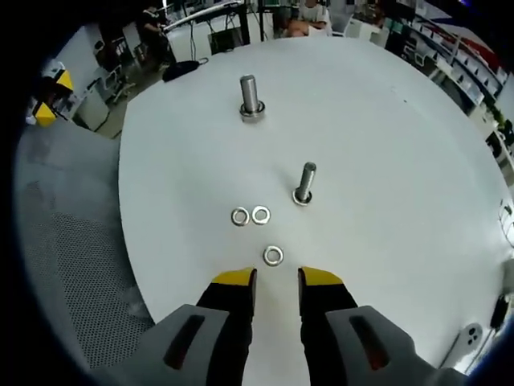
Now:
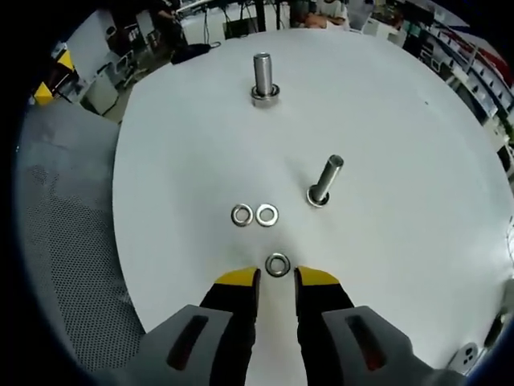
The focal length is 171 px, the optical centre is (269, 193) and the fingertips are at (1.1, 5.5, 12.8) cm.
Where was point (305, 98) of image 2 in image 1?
[288, 110]
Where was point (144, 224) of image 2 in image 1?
[152, 230]
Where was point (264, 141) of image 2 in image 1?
[254, 152]
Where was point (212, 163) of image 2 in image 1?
[209, 174]
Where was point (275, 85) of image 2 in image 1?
[261, 102]
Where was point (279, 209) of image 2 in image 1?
[271, 209]
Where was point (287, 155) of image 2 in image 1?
[274, 163]
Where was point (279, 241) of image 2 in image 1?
[273, 236]
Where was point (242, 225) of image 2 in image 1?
[240, 225]
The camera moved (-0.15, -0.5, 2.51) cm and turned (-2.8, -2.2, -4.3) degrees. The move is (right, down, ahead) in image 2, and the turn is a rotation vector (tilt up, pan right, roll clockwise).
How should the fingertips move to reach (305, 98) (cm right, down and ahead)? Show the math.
Same point in image 1: (288, 110)
Lens distortion: too large to triangulate
Depth ≈ 19.4 cm
Right of the camera ≈ 4.7 cm
Down from the camera ≈ -12.4 cm
Offset = (right, down, depth) - fingertips = (4.7, -12.4, 19.4) - (1.1, 5.5, 12.8) = (3.6, -17.9, 6.6) cm
Would closing now pinch that exact spot? no
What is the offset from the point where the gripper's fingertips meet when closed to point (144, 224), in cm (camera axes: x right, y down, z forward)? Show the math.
Same point in image 1: (152, 230)
Lens distortion: too large to triangulate
Depth ≈ 13.9 cm
Right of the camera ≈ -12.8 cm
Down from the camera ≈ 3.2 cm
Offset = (right, down, depth) - fingertips = (-12.8, 3.2, 13.9) - (1.1, 5.5, 12.8) = (-13.9, -2.3, 1.1) cm
Would closing now pinch that exact spot? no
